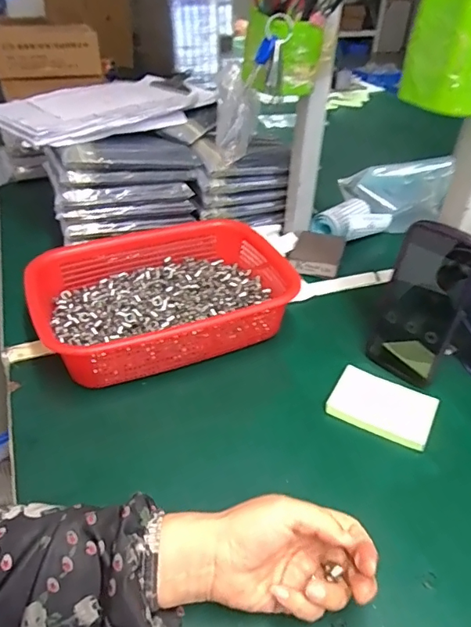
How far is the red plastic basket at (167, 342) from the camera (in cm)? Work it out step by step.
Endpoints: (34, 328), (294, 269)
Real size ~ 31.6 cm
Size in the image = sqrt((294 - 34)**2 + (328 - 269)**2) = 267 px
Focal length ~ 490 px
Depth = focal length * real size / size in the image = 490 * 31.6 / 267 = 58.0 cm
